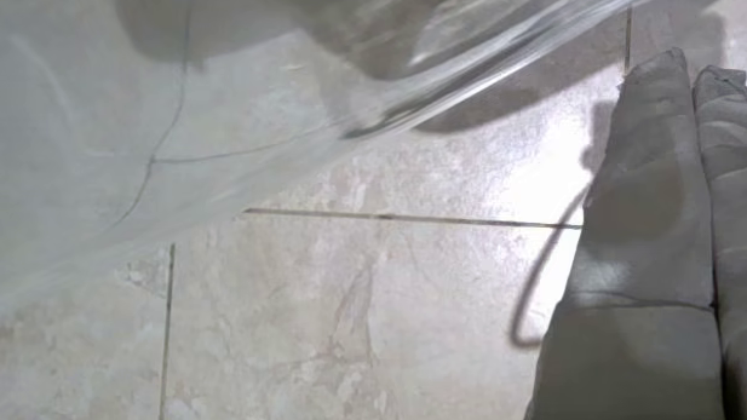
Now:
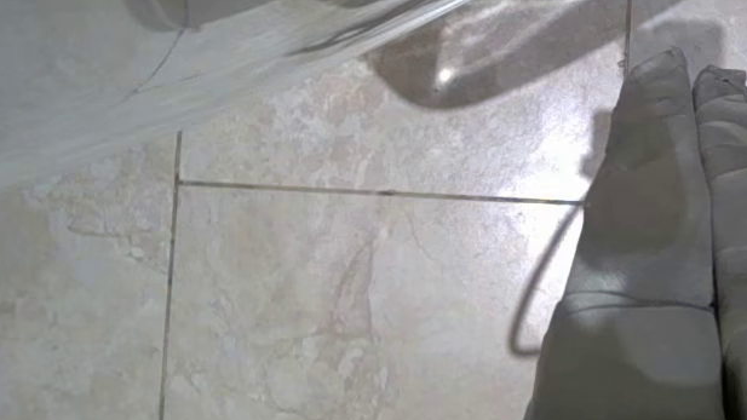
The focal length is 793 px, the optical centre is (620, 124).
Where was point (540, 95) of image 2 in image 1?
[540, 118]
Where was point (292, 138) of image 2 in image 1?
[291, 162]
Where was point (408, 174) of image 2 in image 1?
[407, 198]
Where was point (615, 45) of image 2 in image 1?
[615, 68]
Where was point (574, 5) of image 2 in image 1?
[574, 28]
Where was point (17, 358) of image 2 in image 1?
[16, 382]
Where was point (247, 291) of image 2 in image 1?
[246, 314]
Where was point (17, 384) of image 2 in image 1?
[16, 408]
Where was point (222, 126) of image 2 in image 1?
[221, 150]
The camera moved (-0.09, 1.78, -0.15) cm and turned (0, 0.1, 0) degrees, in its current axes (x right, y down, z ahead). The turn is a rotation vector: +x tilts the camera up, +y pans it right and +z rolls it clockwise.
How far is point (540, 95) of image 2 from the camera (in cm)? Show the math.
Same point in image 1: (540, 118)
Lens distortion: small
With the camera's turn undone = (540, 118) rotated by (0, -0.1, 0) degrees = (539, 118)
Parallax in y = 118 − 95 = 23 px
Pixels from centre = 118 − 124 = -6 px
Depth = (focal length × move down − pixels from centre × move ahead) ÷ parallax = (793 × 1.78 − (-6) × (-0.15)) ÷ 23 = (1411.54 − 0.9) ÷ 23 = 1410.64 ÷ 23 = 61.3 cm
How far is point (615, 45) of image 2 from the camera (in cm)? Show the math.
Same point in image 1: (615, 68)
Lens distortion: small
With the camera's turn undone = (615, 68) rotated by (0, -0.1, 0) degrees = (614, 68)
Parallax in y = 68 − 45 = 23 px
Pixels from centre = 68 − 124 = -56 px
Depth = (focal length × move down − pixels from centre × move ahead) ÷ parallax = (793 × 1.78 − (-56) × (-0.15)) ÷ 23 = (1411.54 − 8.4) ÷ 23 = 1403.14 ÷ 23 = 61.0 cm
